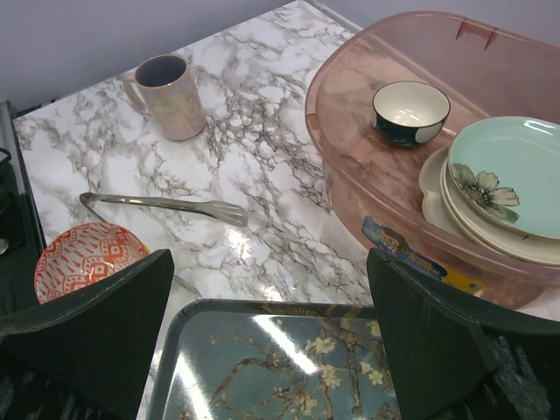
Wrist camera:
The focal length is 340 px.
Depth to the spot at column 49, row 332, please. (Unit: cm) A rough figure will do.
7
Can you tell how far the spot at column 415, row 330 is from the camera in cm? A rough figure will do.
10
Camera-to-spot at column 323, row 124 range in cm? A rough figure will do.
39
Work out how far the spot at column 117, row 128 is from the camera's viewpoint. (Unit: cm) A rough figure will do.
64
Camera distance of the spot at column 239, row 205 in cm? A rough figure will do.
52
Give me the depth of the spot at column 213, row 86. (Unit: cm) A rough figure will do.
69
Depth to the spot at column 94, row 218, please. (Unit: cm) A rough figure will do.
53
